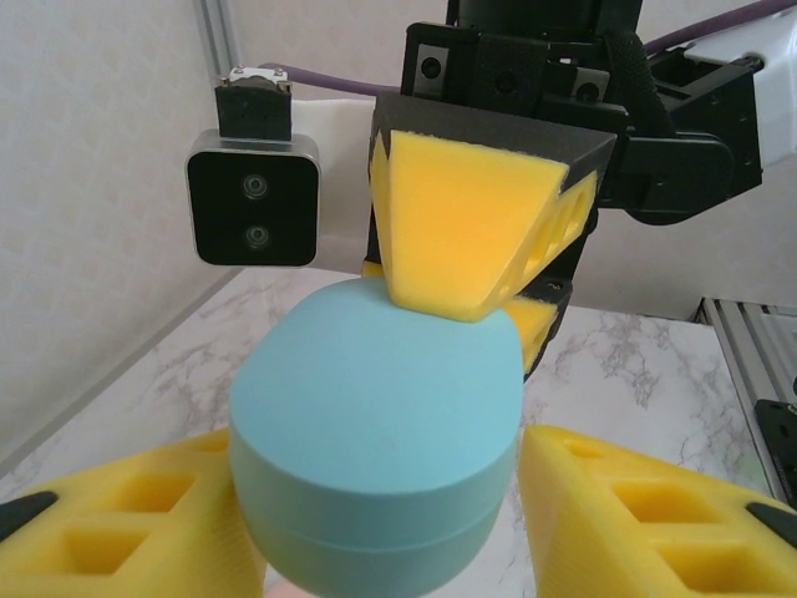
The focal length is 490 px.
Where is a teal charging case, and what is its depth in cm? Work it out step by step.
Pixel: (375, 411)
Opposite edges: (231, 435), (515, 441)
Size in the image = √((515 − 231)² + (441 − 435)²) = 284 px
True size ≈ 3.5 cm
Depth = focal length × true size / size in the image = 490 × 3.5 / 284 = 6.0 cm
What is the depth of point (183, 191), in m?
0.703
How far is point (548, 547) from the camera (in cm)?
7.2
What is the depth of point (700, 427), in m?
0.497
